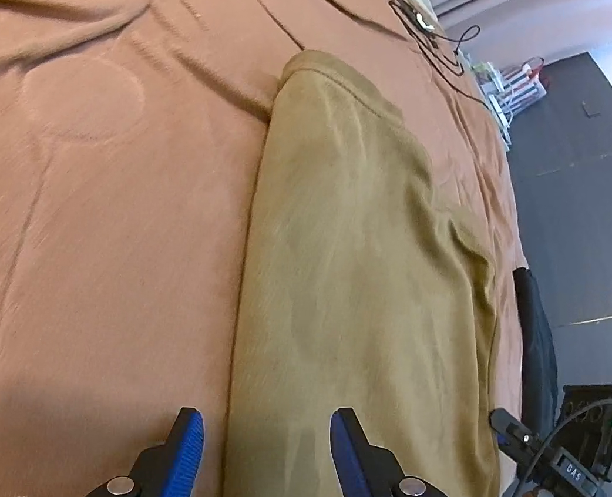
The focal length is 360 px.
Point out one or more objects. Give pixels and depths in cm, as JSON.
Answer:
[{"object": "rust-brown bedspread", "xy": [27, 244], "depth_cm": 9.1}]

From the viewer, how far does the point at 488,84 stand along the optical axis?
1272 millimetres

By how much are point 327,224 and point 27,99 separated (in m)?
0.141

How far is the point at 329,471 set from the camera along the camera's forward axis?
0.131 metres

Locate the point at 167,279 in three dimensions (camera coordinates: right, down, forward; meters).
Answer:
(-0.049, 0.010, 0.123)

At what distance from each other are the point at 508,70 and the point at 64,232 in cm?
189.7

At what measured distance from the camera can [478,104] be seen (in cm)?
62.1

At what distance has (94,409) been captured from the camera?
0.089 metres

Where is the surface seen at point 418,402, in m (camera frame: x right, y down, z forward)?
(0.069, 0.087, 0.193)

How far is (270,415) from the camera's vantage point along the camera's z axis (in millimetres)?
122

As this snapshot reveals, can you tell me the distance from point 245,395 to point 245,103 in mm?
148

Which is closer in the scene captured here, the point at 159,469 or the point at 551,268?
the point at 159,469

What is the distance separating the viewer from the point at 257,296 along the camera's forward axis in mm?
138

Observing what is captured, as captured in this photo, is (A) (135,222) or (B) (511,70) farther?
(B) (511,70)

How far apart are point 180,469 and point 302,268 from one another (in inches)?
3.81

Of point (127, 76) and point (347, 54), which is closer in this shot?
point (127, 76)

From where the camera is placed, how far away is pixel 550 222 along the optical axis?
130.7 centimetres

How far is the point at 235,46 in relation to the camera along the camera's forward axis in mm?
199
